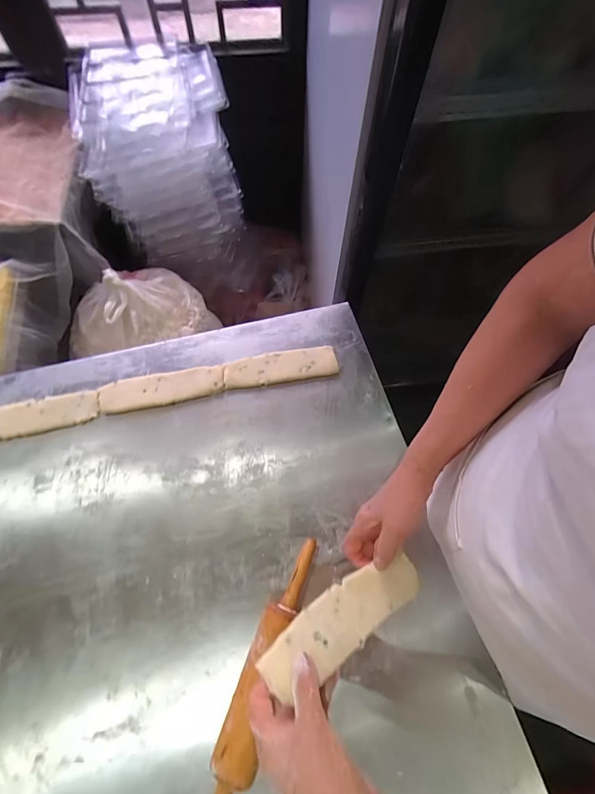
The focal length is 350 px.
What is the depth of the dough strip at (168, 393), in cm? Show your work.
Edges: (97, 399), (223, 380)
True span: about 21.2 cm
Span in pixels = sqrt((223 - 97)^2 + (399 - 380)^2) = 127 px
Depth = focal length * true span / span in pixels = 350 * 21.2 / 127 = 58.4 cm
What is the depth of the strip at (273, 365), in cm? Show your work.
Edges: (222, 377), (337, 359)
True span: about 20.1 cm
Span in pixels = sqrt((337 - 222)^2 + (377 - 359)^2) = 116 px
Depth = focal length * true span / span in pixels = 350 * 20.1 / 116 = 60.6 cm
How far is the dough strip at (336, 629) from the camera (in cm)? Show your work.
Edges: (268, 690), (407, 556)
True span: about 20.7 cm
Span in pixels = sqrt((407 - 268)^2 + (690 - 556)^2) = 193 px
Depth = focal length * true span / span in pixels = 350 * 20.7 / 193 = 37.5 cm
